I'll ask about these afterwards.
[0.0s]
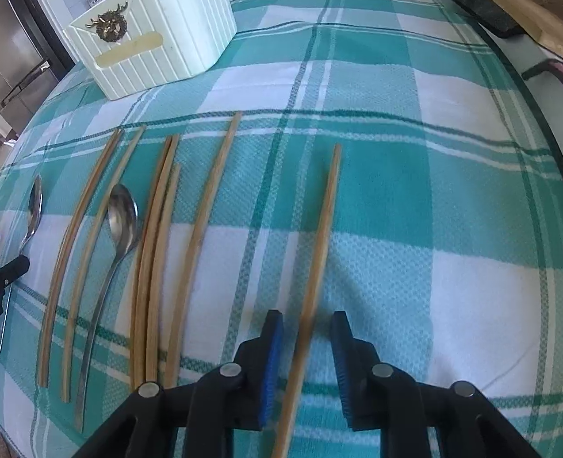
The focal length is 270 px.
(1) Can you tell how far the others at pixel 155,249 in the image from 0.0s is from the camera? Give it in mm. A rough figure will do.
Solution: Looks like 157 millimeters.
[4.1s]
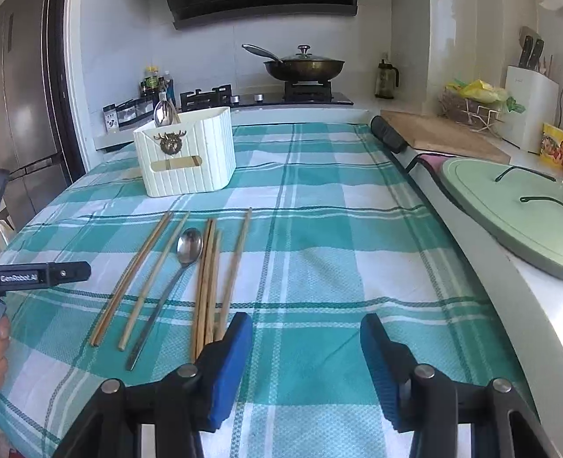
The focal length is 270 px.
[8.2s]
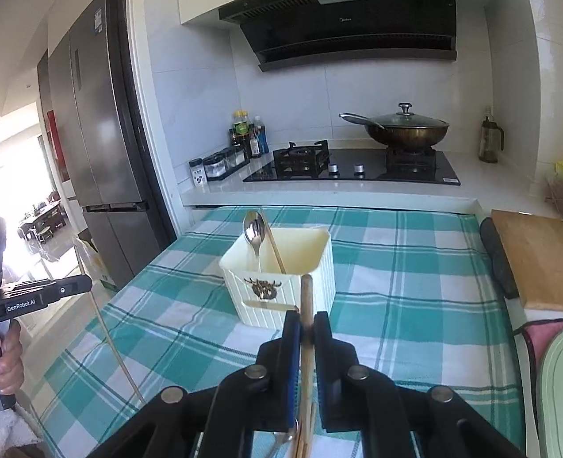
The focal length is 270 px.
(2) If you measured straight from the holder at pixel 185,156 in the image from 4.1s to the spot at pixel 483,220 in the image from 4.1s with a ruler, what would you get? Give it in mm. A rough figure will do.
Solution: Somewhere around 421 millimeters.
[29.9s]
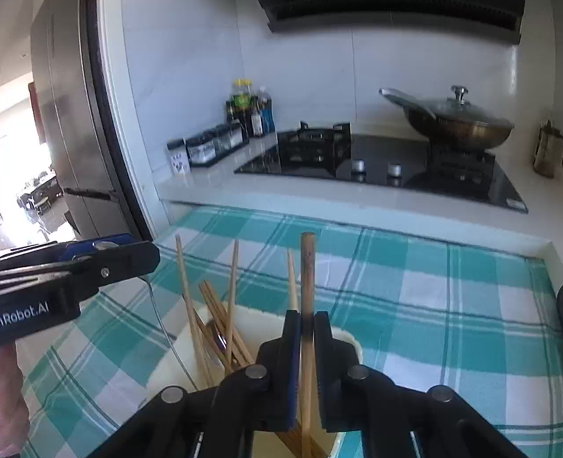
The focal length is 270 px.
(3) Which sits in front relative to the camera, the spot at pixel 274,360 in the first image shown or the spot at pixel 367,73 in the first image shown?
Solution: The spot at pixel 274,360 in the first image shown is in front.
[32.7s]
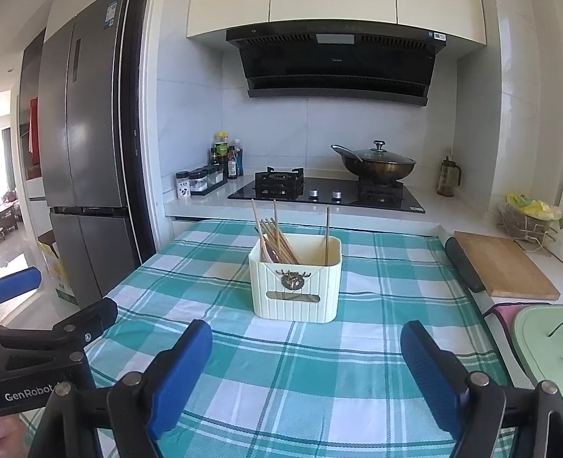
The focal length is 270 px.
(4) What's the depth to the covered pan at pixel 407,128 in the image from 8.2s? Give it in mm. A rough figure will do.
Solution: Approximately 756 millimeters.
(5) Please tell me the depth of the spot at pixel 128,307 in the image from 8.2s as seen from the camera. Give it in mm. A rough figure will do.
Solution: Estimated at 552 millimeters.
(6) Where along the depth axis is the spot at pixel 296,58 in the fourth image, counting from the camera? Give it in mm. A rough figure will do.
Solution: Somewhere near 929 millimeters.
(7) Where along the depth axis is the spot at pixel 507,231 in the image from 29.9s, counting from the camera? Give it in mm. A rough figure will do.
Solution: About 382 millimeters.
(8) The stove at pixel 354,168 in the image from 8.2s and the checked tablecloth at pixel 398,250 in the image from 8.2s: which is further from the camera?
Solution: The stove is the more distant one.
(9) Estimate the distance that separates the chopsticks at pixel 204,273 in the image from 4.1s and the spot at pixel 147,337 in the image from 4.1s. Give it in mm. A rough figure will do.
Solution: They're about 92 millimeters apart.
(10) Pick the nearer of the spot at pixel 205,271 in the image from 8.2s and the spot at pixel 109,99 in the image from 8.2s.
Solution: The spot at pixel 205,271 in the image from 8.2s, it seems.
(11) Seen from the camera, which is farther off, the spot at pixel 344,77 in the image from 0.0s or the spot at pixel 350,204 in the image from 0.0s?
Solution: The spot at pixel 344,77 in the image from 0.0s is the more distant one.
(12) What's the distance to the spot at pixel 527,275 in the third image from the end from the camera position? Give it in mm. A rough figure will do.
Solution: I'd say 301 millimeters.
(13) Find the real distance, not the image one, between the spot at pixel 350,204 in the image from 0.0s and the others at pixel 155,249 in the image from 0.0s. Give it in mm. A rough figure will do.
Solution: Straight line: 120 millimeters.
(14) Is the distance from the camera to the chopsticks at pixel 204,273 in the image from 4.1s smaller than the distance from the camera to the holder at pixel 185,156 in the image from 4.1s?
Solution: yes
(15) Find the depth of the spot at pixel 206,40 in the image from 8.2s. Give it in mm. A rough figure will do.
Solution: It's 1032 millimeters away.
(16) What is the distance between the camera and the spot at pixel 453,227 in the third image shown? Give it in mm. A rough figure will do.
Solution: It's 597 millimeters away.
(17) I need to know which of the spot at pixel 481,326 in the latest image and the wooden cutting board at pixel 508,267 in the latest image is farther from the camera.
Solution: The farther one is the wooden cutting board at pixel 508,267 in the latest image.
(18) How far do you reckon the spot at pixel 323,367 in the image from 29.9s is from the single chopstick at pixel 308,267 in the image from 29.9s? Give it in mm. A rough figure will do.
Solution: About 62 millimeters apart.
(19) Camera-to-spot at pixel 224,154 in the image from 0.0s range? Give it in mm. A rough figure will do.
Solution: That's 178 millimeters.
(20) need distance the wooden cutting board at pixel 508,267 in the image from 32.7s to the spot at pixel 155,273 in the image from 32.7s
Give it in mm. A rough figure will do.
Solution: I'd say 894 millimeters.
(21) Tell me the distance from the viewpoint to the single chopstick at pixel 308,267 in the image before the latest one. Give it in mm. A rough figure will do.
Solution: It's roughly 138 millimeters from the lens.
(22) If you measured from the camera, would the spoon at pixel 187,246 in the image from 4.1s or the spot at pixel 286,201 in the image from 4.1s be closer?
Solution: The spoon at pixel 187,246 in the image from 4.1s sits closer.
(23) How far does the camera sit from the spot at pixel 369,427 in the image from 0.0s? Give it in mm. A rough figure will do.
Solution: Maybe 61 millimeters.
